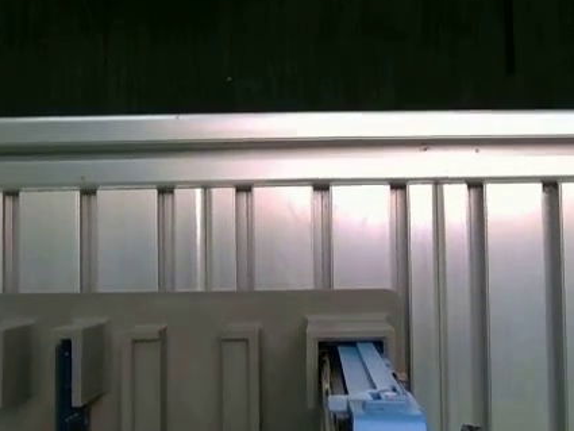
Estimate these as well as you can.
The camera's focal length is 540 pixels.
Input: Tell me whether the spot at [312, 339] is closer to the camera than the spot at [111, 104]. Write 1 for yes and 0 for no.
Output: 1
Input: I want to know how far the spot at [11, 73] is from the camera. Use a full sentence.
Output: The distance from the camera to the spot at [11, 73] is 1.104 meters.
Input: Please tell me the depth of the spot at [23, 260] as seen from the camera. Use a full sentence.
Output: Along the camera's viewing axis, the spot at [23, 260] is 0.281 meters out.
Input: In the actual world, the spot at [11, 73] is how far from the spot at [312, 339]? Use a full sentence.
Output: The distance of the spot at [11, 73] from the spot at [312, 339] is about 1.085 meters.
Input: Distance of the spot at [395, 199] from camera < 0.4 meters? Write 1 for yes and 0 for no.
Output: 1
